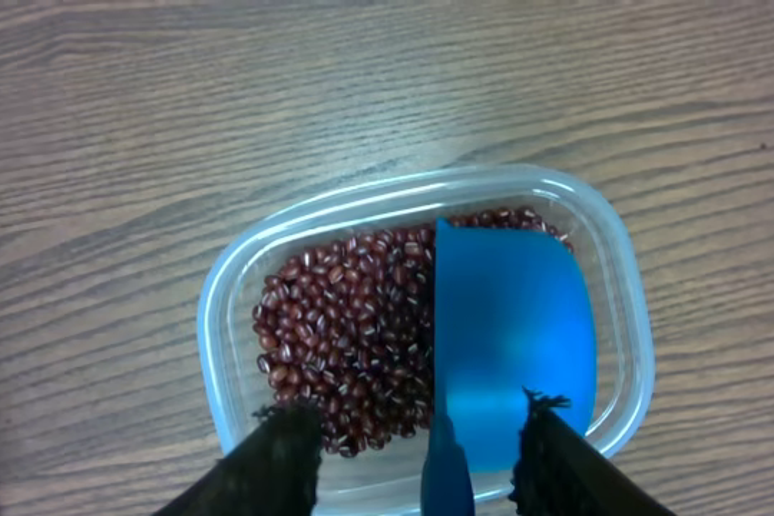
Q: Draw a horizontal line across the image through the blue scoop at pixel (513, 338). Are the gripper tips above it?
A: no
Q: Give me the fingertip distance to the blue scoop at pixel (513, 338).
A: 4.6 cm
